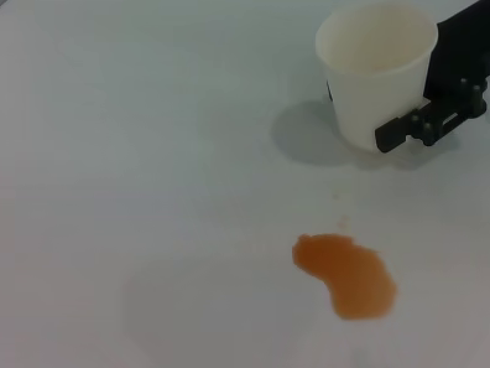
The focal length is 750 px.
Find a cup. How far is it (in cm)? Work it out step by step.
Position in the image: (376, 74)
Edges: (365, 2), (399, 116)
Size in the image = √((399 − 365)² + (116 − 2)²) = 119 px
Physical size ≈ 8.0 cm
Depth = focal length × physical size ÷ size in the image = 750 × 8.0 ÷ 119 = 50.4 cm
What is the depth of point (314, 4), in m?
0.685
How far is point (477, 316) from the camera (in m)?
0.421
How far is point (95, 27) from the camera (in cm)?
63.8
